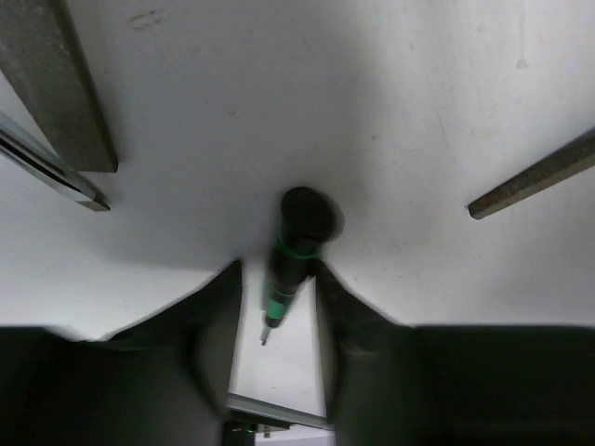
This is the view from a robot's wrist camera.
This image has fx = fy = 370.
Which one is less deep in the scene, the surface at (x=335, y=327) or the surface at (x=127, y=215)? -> the surface at (x=335, y=327)
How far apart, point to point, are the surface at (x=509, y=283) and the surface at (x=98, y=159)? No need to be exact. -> about 17 cm
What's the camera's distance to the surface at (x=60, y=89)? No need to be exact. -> about 8 cm
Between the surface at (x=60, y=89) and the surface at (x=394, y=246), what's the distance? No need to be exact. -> about 11 cm
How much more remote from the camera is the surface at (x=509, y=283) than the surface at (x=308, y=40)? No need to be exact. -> about 9 cm
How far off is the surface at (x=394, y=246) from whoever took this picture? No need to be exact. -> about 14 cm
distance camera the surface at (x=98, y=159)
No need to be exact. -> about 9 cm
